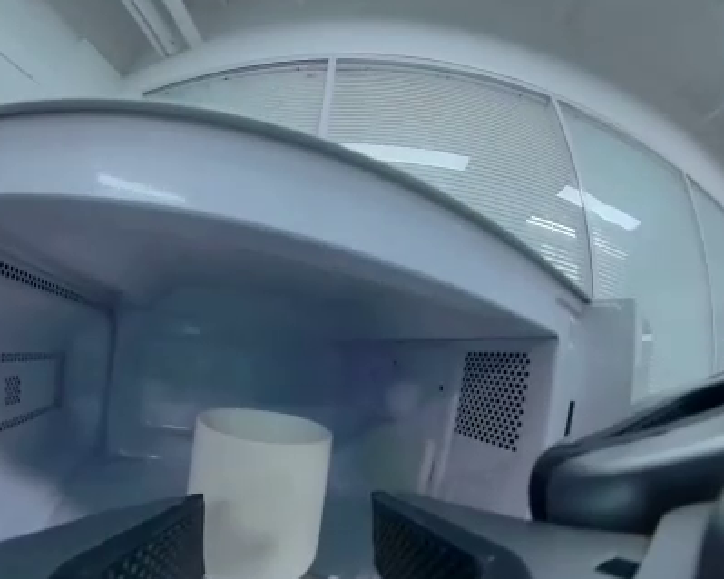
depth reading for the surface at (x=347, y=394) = 30.7cm.
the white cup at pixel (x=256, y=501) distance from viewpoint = 9.6cm.
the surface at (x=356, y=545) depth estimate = 15.7cm.
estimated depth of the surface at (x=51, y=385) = 13.3cm.
